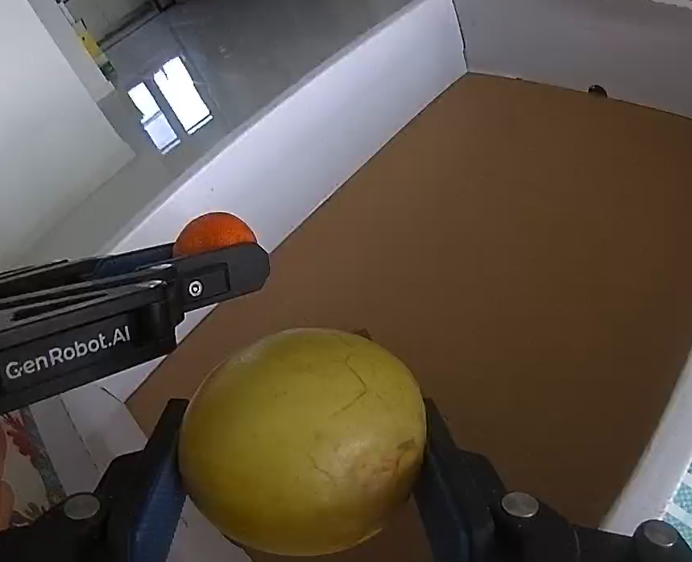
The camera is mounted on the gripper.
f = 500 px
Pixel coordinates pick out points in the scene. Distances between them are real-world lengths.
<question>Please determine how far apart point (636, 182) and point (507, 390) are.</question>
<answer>183 millimetres</answer>
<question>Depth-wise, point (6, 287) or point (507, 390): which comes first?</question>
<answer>point (6, 287)</answer>
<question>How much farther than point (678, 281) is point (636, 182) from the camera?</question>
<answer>57 millimetres</answer>
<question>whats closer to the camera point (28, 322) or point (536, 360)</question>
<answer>point (28, 322)</answer>
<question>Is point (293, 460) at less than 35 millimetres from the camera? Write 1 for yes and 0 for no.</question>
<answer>0</answer>
